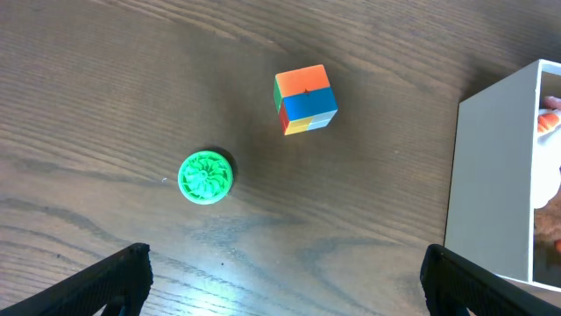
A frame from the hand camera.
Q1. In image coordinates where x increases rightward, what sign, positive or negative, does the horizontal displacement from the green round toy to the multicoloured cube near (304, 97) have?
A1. positive

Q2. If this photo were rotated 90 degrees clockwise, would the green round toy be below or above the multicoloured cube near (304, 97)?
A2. above

